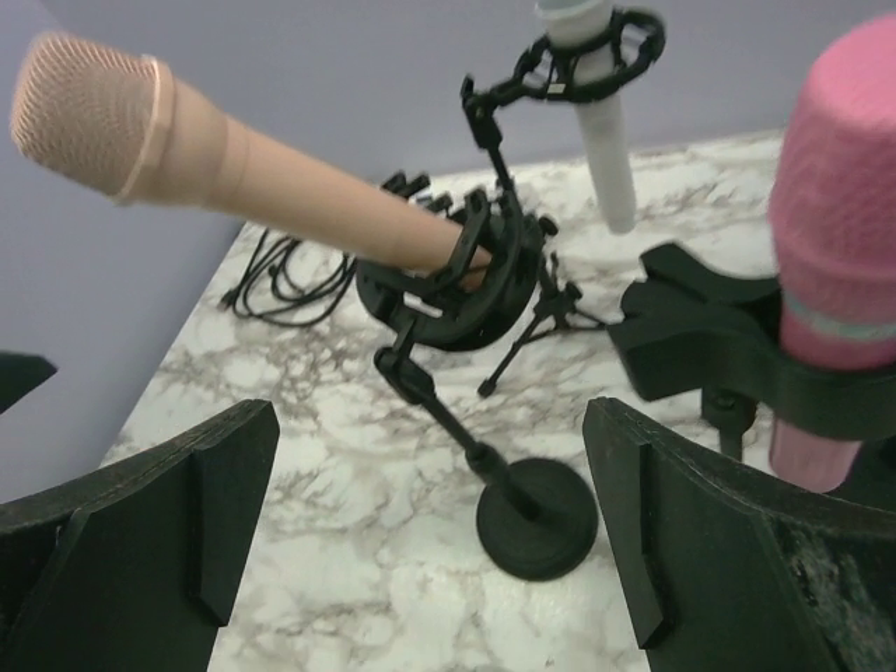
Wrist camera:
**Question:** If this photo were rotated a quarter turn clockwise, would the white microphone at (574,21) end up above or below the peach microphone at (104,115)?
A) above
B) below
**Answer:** B)

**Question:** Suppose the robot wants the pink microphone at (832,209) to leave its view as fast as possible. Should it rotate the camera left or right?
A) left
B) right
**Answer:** A)

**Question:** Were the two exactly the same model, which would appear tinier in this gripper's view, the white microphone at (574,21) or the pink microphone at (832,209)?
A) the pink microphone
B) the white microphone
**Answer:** B)

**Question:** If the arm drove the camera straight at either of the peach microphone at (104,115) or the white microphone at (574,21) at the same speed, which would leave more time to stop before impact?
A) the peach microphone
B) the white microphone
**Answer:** B)

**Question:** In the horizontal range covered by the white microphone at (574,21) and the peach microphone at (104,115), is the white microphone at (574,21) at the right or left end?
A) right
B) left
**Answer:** A)

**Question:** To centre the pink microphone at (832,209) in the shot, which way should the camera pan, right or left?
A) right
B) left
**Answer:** A)

